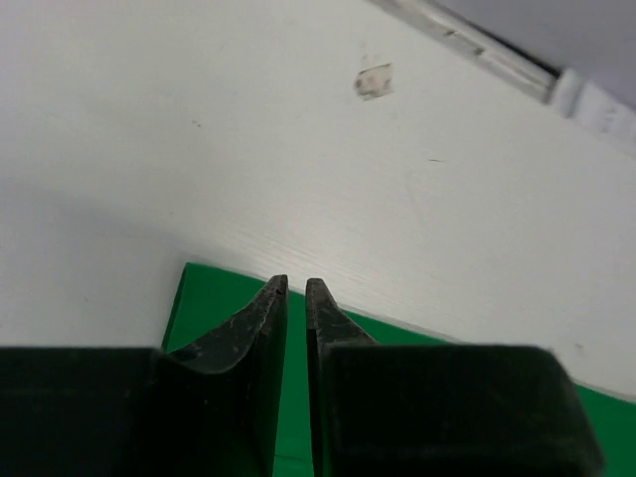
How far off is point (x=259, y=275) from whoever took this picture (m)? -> 0.248 m
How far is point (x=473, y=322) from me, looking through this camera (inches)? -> 11.3 in
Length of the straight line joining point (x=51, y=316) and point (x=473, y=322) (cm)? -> 27.7 cm
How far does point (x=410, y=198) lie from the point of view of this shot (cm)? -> 27.5 cm
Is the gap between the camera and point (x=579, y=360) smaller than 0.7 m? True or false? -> true
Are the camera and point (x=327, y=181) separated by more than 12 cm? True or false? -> true
